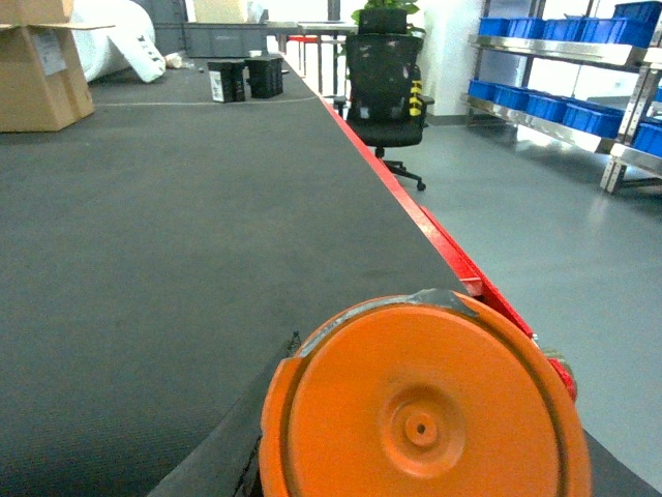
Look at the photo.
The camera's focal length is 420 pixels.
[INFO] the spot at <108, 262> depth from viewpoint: 21.4 inches
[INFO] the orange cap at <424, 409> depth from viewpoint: 2.5 inches
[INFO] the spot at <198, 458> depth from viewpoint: 2.6 inches
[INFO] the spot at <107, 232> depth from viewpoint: 24.5 inches
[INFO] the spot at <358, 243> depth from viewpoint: 23.6 inches
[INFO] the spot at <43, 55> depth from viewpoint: 41.3 inches
